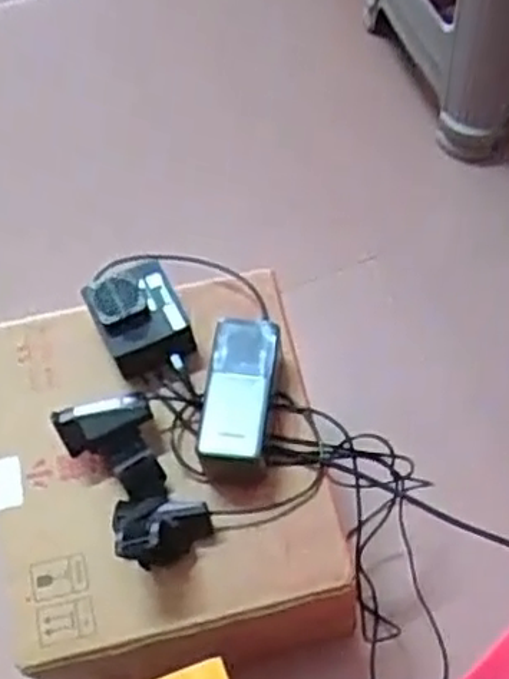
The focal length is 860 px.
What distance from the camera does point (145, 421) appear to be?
2.350ft

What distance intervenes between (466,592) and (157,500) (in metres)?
0.409

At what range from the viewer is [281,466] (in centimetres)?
71.9

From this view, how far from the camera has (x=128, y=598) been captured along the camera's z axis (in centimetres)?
67.8

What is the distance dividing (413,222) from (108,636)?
2.298 feet

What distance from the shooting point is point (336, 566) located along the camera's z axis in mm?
676

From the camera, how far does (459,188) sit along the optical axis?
114.7 cm

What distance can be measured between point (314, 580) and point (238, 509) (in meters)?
0.090

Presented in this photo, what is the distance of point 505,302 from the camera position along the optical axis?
3.779 ft

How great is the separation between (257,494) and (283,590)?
87 mm

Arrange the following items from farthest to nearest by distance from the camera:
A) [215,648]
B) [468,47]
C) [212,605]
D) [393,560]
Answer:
[468,47] → [393,560] → [215,648] → [212,605]

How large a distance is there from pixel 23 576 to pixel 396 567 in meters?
0.389

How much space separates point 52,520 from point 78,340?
0.176m

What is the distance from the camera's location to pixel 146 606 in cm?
67.2

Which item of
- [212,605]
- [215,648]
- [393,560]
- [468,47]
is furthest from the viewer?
[468,47]

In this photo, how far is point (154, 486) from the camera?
2.330 ft

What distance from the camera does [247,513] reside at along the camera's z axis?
0.698 m

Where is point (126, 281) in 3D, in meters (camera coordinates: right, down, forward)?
(-0.106, -0.045, 0.763)

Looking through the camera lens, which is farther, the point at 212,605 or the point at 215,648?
the point at 215,648

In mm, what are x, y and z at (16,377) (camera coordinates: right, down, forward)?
(-206, 37, 784)

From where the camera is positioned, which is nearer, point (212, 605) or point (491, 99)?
point (212, 605)

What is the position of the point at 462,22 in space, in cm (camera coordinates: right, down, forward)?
(23.6, -35.1, 100.4)

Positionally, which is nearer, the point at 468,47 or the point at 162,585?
the point at 162,585
